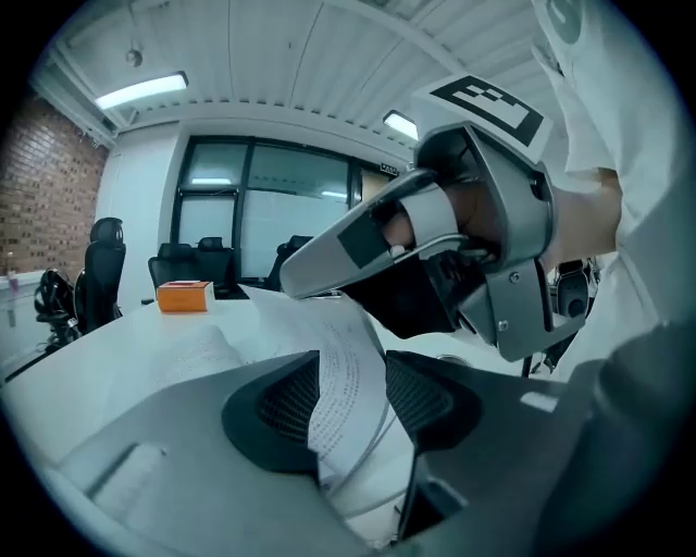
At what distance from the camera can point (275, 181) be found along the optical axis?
1.98 metres

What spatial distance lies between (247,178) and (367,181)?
1822 mm

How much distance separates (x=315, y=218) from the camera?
7.477 feet

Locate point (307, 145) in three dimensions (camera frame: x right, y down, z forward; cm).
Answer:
(-64.2, -190.8, 203.1)

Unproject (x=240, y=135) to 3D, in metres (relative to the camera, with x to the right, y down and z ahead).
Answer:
(-1.525, -1.923, 1.614)

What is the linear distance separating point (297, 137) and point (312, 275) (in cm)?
267.3

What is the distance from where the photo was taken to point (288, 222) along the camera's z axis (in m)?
2.13

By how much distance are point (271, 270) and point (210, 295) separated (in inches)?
71.57

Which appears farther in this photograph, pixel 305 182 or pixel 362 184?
pixel 362 184

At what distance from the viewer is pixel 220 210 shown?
1697 millimetres

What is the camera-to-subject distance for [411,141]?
7.090 ft

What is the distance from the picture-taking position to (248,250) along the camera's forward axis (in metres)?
1.94

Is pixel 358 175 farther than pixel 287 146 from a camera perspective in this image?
Yes

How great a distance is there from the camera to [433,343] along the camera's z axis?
10.64 inches

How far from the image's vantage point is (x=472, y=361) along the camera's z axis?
0.656 feet

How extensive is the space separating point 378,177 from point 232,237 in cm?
247.6

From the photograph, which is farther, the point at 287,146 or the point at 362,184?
the point at 362,184

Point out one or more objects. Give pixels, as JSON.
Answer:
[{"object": "printed page", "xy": [346, 374]}]
